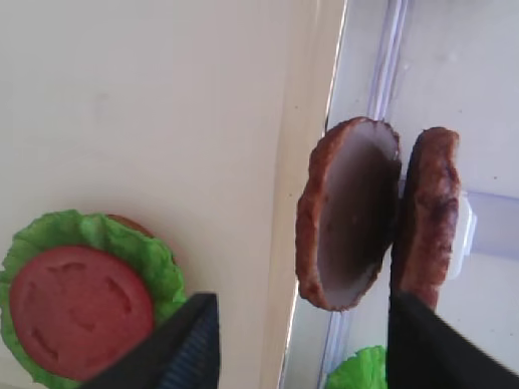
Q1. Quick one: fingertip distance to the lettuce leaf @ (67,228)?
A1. 20.2 cm

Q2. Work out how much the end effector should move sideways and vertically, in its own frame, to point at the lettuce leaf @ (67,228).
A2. left 13.0 cm, down 3.4 cm

